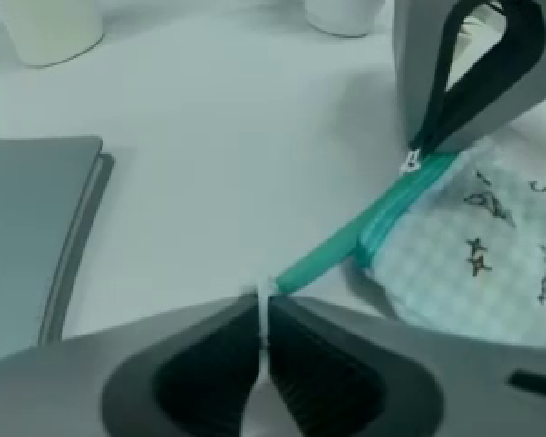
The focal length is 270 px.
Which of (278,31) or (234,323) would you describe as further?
(278,31)

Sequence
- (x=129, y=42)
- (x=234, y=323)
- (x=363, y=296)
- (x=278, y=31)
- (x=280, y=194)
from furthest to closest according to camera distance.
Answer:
1. (x=278, y=31)
2. (x=129, y=42)
3. (x=280, y=194)
4. (x=363, y=296)
5. (x=234, y=323)

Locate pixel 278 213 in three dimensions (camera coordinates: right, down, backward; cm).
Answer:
(0.3, -0.3, -14.0)

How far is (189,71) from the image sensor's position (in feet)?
0.625

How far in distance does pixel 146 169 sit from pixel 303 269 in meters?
0.101

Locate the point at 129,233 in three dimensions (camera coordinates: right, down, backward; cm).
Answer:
(-7.0, 0.9, -12.6)

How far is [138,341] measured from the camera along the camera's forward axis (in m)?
0.070

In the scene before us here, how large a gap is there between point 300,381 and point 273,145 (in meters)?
0.123

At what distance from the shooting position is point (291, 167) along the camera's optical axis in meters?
0.154

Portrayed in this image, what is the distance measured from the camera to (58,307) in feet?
0.328

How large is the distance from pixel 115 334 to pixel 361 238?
98 mm

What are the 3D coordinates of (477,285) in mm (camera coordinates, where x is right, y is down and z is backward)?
(89, 32, -106)

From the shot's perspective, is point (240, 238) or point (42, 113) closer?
point (240, 238)

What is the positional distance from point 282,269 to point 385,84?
184mm

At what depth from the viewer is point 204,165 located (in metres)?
0.149

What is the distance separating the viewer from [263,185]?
0.147 meters

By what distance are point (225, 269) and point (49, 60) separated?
0.818ft

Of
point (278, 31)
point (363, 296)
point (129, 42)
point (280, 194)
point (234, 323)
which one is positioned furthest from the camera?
point (278, 31)

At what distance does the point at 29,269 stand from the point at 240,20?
28.7cm

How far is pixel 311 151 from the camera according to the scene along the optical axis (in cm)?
16.2

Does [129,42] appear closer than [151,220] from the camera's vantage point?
No

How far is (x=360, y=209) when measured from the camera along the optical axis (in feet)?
0.478

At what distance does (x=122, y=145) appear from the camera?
0.150 metres
